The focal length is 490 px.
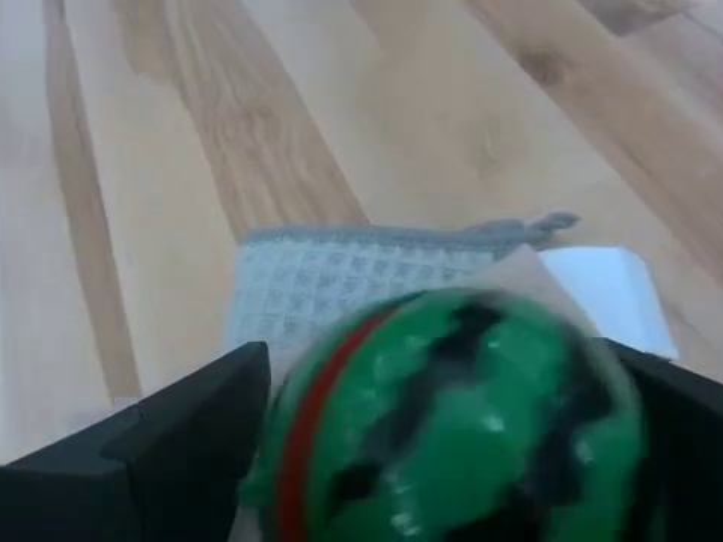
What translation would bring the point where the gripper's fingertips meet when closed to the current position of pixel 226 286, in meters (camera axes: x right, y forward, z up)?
(-0.061, 0.062, 0.014)

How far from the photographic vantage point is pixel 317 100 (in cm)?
20.8

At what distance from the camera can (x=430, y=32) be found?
0.219m

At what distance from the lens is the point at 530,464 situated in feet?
0.218

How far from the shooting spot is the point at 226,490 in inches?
3.36

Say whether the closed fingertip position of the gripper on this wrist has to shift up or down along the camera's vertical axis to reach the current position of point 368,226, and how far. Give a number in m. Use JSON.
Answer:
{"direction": "up", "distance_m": 0.035}

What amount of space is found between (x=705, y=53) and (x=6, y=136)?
301 millimetres

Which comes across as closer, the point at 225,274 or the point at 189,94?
the point at 225,274

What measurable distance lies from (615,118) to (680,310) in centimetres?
8.0

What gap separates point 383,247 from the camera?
147mm

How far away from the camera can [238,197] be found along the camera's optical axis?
0.189 m

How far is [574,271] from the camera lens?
0.456ft

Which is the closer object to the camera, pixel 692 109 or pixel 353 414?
pixel 353 414

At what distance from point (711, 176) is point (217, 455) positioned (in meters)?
0.179

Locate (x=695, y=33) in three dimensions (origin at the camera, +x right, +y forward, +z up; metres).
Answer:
(0.139, 0.196, 0.099)

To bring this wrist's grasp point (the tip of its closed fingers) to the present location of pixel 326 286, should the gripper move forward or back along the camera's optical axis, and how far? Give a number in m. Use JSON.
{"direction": "forward", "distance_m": 0.031}

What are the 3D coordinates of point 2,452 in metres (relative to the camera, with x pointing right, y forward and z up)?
(-0.111, 0.154, -0.056)

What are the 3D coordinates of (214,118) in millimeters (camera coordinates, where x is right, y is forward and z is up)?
(-62, 211, 65)

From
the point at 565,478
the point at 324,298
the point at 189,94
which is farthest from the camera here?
the point at 189,94

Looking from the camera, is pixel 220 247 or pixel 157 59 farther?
pixel 157 59

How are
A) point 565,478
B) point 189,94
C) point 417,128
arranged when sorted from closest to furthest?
1. point 565,478
2. point 417,128
3. point 189,94

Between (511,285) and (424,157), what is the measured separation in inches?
3.21

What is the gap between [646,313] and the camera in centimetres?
13.5

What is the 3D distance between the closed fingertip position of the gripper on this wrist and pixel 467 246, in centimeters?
4.8

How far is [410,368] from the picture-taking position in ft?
0.248

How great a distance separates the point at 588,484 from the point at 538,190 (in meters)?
0.124

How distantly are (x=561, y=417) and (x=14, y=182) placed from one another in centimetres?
23.1
